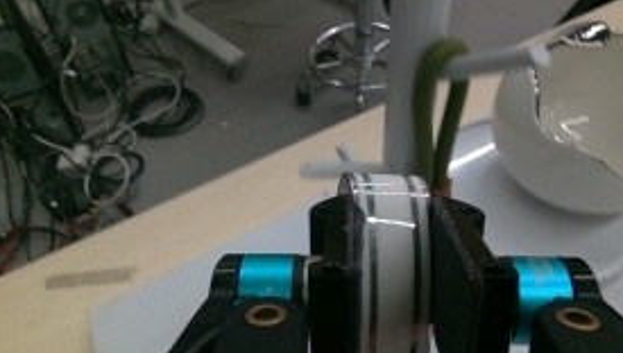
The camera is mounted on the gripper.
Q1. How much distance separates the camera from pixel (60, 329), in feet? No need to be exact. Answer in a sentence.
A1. I'd say 1 foot.

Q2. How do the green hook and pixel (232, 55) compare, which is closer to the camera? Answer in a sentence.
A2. The green hook sits closer.

